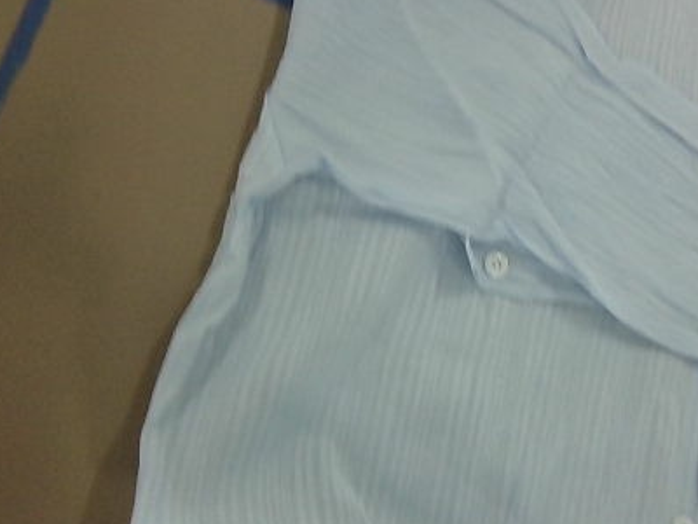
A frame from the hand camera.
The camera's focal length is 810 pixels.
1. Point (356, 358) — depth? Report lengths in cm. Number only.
35.4
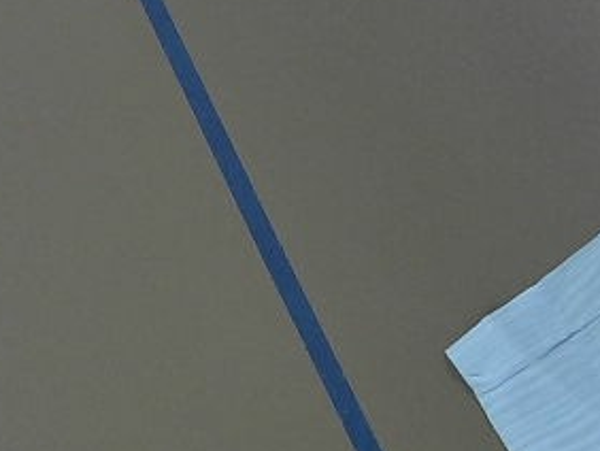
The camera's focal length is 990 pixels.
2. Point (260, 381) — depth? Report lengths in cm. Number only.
42.8
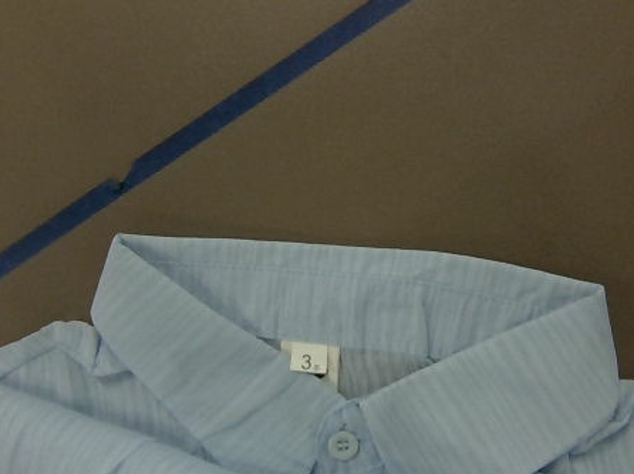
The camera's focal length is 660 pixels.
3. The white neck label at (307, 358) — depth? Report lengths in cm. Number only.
27.4
